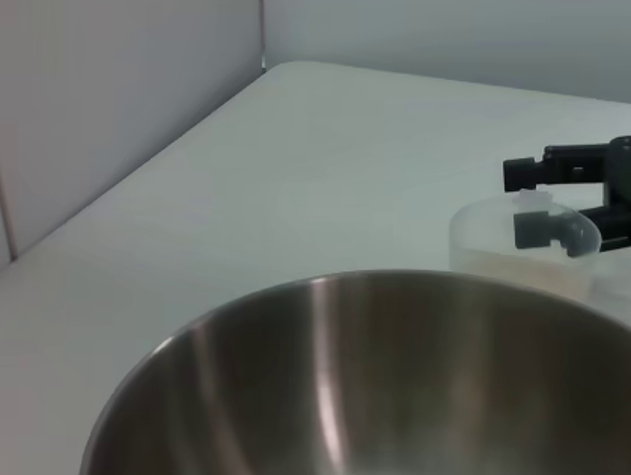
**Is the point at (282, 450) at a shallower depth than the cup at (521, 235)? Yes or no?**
yes

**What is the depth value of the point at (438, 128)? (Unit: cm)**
approximately 73.1 cm

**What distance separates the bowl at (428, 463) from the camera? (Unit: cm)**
approximately 40.1 cm

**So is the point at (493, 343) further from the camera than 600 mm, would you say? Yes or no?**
no

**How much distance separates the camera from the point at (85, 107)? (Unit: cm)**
approximately 60.6 cm

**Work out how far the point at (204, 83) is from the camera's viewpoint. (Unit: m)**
approximately 0.762 m

